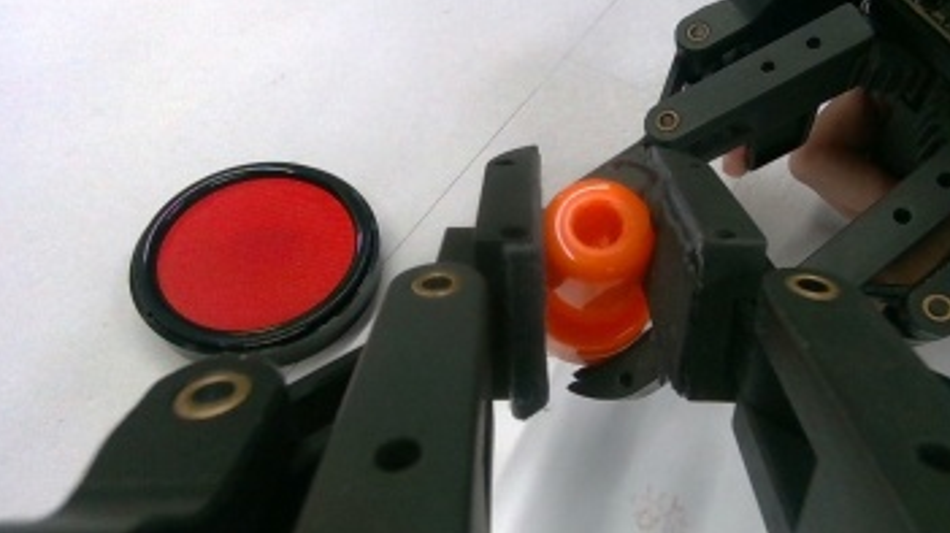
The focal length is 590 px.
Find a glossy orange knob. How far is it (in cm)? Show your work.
Location: (596, 220)
Opposite edges: (599, 179), (599, 361)
Apparent size = 361 - 179 = 182 px
Actual size ~ 3.2 cm
Distance = focal length * actual size / apparent size = 590 * 3.2 / 182 = 10.4 cm
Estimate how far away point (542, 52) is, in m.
0.263
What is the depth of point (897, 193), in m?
0.106
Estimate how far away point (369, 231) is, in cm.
18.1
